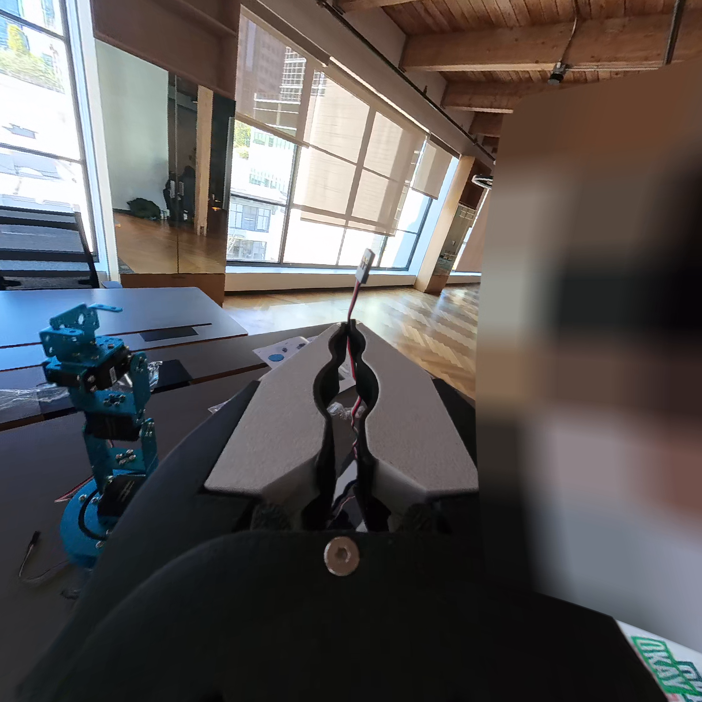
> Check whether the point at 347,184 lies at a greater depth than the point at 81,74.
yes
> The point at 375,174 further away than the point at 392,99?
yes
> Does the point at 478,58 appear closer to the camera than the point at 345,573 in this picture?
no
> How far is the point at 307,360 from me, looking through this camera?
Depth: 0.3 ft.
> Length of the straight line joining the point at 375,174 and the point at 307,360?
18.4 ft or so.
